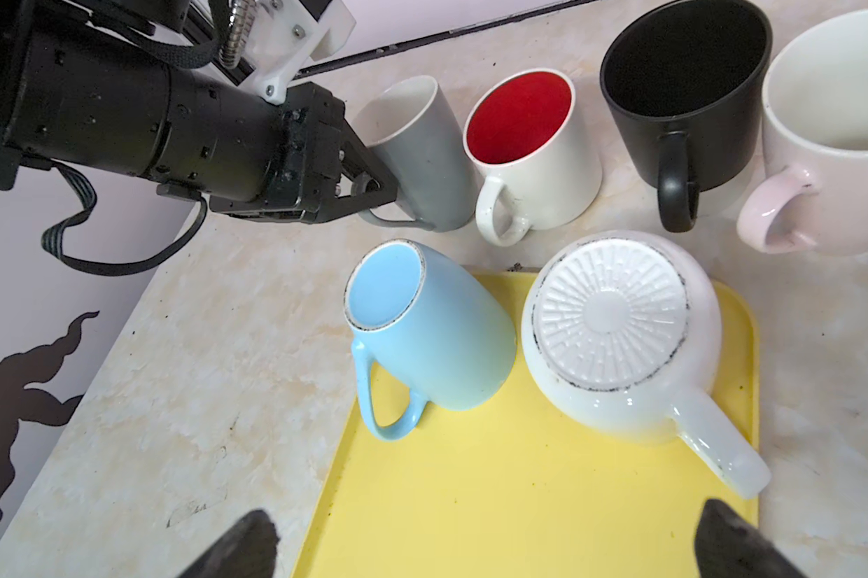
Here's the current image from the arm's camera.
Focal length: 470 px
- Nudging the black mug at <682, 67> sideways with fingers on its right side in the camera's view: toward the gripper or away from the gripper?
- toward the gripper
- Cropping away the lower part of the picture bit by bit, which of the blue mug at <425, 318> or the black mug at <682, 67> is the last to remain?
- the black mug
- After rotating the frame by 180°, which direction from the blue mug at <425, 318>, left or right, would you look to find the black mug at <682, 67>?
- left
